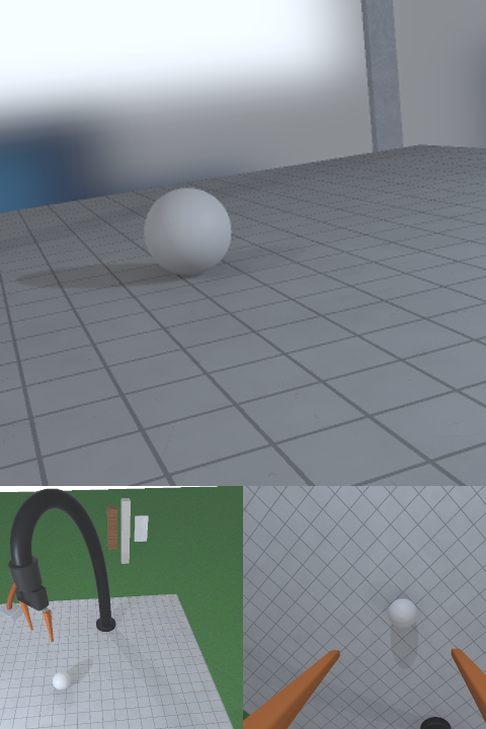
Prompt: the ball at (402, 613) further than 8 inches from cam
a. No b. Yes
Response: b

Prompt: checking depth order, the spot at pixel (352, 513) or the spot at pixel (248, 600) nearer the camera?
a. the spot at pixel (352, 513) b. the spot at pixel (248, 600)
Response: a

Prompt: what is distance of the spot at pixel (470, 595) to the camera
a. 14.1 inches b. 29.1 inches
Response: a

